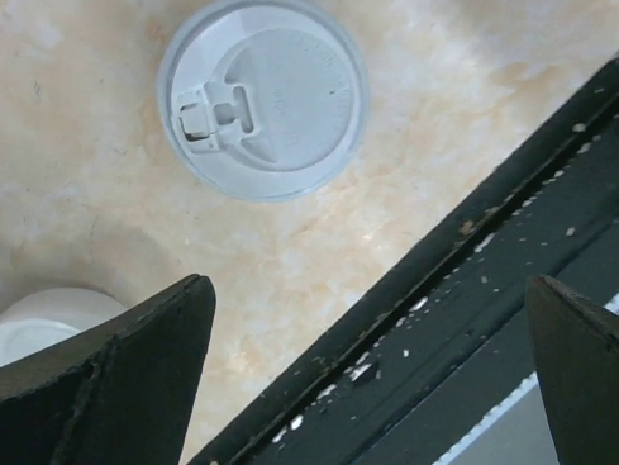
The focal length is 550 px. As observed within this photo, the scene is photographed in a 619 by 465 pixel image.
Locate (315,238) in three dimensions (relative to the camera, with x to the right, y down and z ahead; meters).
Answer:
(0.005, 0.004, 0.362)

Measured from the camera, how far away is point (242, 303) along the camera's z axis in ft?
1.223

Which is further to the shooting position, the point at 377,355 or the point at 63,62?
the point at 377,355

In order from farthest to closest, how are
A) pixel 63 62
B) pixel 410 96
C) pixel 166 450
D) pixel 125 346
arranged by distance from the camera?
1. pixel 410 96
2. pixel 63 62
3. pixel 166 450
4. pixel 125 346

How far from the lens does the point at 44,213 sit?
33.7 centimetres

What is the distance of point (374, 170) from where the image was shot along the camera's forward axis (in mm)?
351

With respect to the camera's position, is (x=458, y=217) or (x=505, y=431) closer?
(x=458, y=217)

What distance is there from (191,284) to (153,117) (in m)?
0.212

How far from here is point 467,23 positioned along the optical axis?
12.76 inches

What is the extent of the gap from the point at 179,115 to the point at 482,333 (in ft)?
0.925

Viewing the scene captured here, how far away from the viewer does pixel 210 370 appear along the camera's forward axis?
38.7cm

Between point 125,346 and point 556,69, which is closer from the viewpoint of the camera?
point 125,346

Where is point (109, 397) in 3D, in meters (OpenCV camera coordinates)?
(-0.033, 0.027, 0.094)

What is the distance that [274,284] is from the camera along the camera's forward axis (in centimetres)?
37.0

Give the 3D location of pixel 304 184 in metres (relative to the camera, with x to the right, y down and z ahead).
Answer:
(-0.002, -0.021, 0.242)

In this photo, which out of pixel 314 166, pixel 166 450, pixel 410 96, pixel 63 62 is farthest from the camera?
pixel 410 96

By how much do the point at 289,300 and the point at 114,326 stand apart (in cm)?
27.1

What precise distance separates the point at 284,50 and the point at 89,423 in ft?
0.560

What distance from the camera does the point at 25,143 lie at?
323 millimetres

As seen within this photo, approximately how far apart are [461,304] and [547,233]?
81mm

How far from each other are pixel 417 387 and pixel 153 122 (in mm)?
263

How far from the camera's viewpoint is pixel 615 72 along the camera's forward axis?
34.9cm

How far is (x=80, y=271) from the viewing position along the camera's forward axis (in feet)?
1.155
